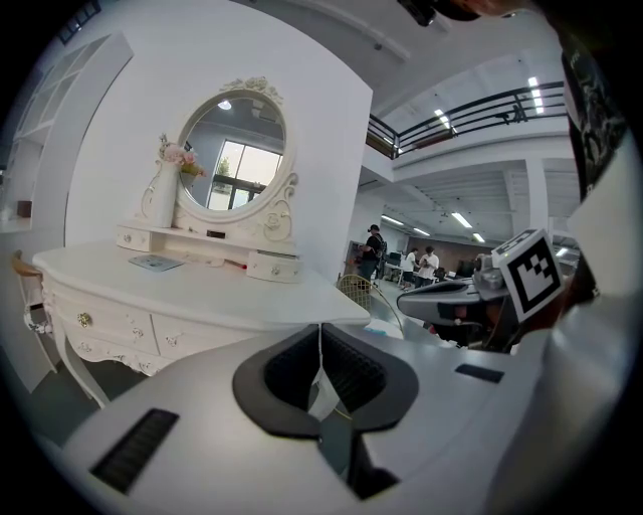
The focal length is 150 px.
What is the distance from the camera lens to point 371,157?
98.71 inches

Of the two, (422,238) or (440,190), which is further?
(422,238)

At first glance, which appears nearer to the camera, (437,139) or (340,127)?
(340,127)

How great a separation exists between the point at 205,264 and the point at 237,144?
53.0cm

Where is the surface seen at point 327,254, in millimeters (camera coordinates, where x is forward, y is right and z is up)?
(775, 35, -1)

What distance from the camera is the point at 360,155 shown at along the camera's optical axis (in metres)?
0.75

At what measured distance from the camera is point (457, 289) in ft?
0.49

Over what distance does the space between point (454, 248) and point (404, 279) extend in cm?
271.4

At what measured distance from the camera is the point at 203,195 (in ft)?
1.77

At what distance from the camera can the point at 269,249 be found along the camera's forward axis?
498mm

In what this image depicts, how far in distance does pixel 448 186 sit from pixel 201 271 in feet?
13.51

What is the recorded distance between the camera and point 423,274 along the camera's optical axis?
361.3 centimetres

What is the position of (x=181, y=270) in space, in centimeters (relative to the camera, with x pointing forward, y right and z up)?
(33.3, -38.6, -4.3)

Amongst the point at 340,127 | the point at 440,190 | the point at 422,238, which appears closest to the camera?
the point at 340,127

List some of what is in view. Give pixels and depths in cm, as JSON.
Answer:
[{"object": "drawer", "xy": [273, 266], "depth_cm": 44.2}]

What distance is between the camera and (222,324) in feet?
0.76

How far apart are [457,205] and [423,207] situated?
0.99m

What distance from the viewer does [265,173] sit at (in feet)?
1.98
